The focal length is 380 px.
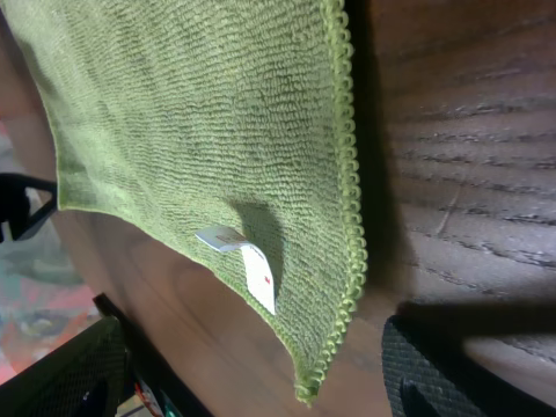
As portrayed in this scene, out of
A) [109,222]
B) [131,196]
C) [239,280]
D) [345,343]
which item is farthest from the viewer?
[109,222]

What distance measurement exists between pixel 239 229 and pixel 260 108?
0.163 ft

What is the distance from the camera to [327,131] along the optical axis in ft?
0.257

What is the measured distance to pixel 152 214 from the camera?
18.9 cm

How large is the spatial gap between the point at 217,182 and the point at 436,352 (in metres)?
0.079

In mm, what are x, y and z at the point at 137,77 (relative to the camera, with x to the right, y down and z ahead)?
(-54, -50, 139)

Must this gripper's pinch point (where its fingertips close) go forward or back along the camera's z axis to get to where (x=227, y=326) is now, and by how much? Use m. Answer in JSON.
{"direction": "forward", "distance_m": 0.099}

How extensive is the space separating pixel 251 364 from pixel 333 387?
68mm

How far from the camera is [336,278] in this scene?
0.089m

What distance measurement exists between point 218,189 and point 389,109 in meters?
0.070

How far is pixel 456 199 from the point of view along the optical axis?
0.067 meters

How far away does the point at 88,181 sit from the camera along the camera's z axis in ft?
0.920

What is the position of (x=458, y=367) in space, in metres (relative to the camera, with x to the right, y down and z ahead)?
(0.033, 0.029, 0.070)

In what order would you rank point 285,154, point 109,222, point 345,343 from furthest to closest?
point 109,222
point 345,343
point 285,154

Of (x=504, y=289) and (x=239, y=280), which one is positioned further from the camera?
(x=239, y=280)

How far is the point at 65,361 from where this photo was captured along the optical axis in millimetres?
69

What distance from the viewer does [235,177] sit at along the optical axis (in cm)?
11.2

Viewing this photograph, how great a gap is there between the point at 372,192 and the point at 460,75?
0.095 feet

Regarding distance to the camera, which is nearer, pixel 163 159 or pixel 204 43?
pixel 204 43

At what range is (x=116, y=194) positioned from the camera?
0.759 feet

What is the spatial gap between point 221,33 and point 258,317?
11.1 centimetres

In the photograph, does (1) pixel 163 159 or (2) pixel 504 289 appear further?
(1) pixel 163 159

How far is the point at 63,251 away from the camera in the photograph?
1175mm

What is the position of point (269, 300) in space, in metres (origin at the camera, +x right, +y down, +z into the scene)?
(-0.003, 0.030, 0.121)

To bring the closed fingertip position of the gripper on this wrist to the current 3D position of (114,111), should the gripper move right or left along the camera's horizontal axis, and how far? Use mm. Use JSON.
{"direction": "left", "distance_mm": 72}

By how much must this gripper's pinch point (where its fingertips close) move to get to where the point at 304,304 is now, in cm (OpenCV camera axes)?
(1.4, -0.9, 0.8)

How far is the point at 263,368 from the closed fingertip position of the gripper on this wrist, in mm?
97
